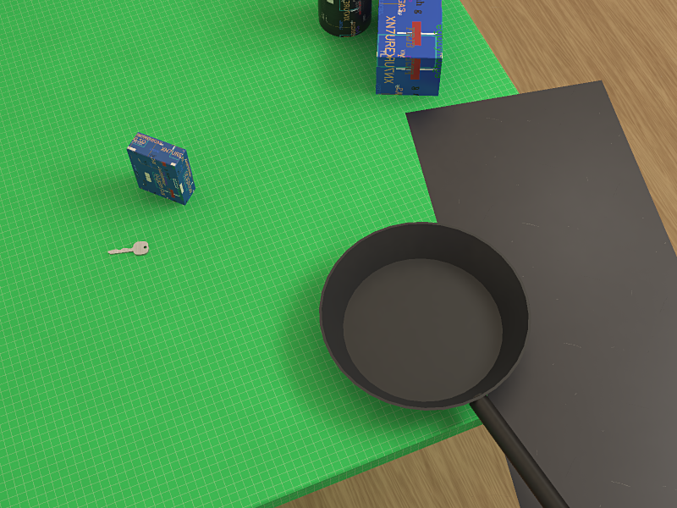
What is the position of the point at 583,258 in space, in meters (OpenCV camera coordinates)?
(0.298, 0.006, 1.234)

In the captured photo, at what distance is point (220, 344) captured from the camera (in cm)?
118.4

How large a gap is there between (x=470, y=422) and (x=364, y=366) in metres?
0.14

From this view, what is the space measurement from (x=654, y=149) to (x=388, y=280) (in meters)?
1.05

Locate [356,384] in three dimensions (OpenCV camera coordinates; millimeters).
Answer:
(20, 142, 1107)

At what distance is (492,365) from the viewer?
1.16 metres

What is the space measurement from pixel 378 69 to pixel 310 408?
461mm

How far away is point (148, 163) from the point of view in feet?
4.04

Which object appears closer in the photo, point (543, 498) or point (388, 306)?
point (543, 498)

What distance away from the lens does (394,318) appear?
1192mm

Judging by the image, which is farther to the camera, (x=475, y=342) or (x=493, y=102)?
(x=493, y=102)

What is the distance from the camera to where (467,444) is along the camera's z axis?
5.724 ft

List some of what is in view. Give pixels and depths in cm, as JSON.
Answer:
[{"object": "box", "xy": [162, 168], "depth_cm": 122.6}, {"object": "key", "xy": [135, 249], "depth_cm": 124.7}]

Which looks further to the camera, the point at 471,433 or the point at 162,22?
the point at 471,433

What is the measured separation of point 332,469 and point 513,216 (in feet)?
1.30

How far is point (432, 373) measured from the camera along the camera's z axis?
1156 millimetres

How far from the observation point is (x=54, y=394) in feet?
3.79

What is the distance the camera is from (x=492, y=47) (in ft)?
7.21
